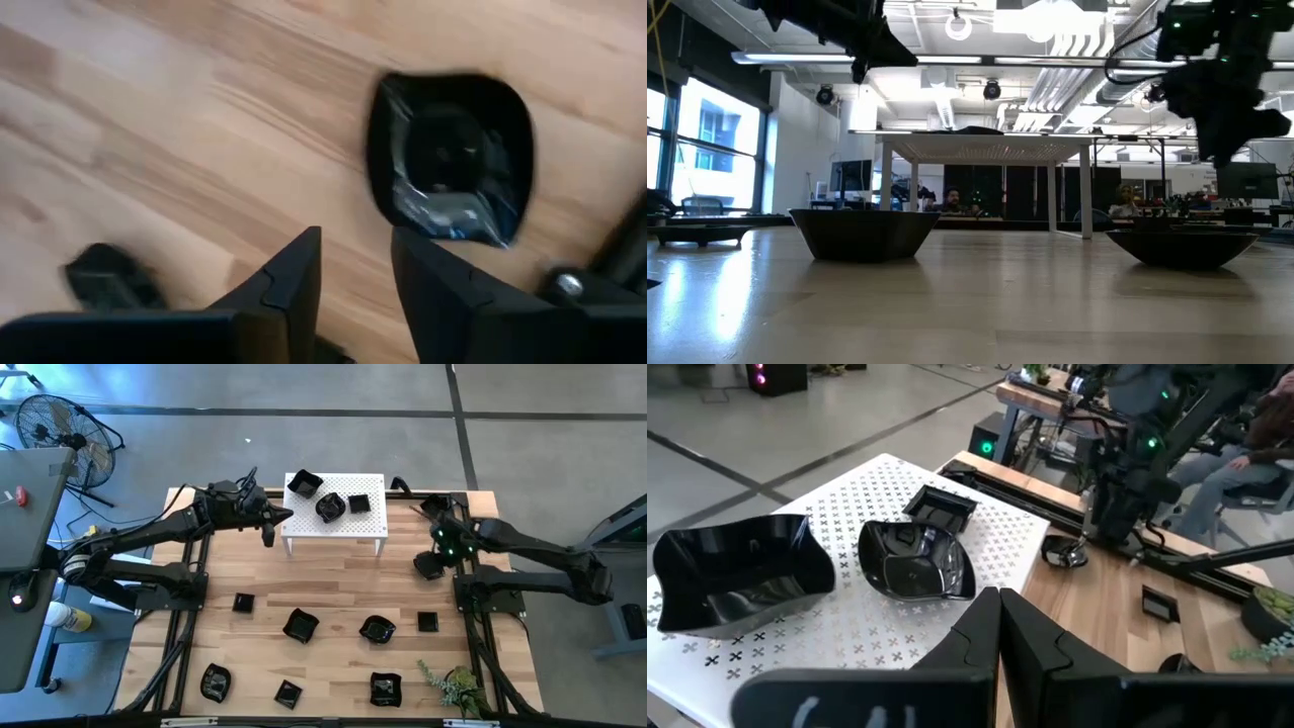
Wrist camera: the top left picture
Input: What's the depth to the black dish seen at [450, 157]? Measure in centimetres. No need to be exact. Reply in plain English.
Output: Its depth is about 17cm.
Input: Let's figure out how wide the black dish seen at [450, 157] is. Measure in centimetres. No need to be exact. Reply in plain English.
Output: About 9cm across.
